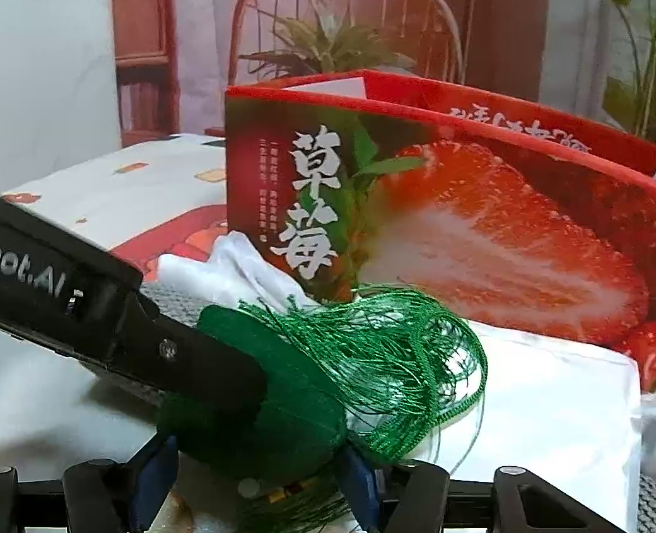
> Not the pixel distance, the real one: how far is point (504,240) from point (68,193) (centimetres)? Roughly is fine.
43 cm
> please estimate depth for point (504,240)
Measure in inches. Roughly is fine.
9 in
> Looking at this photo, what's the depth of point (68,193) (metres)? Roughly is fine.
0.45 m
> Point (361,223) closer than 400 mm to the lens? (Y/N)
Y
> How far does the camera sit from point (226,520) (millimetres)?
154 mm
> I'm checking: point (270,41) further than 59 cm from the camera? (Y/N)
Y
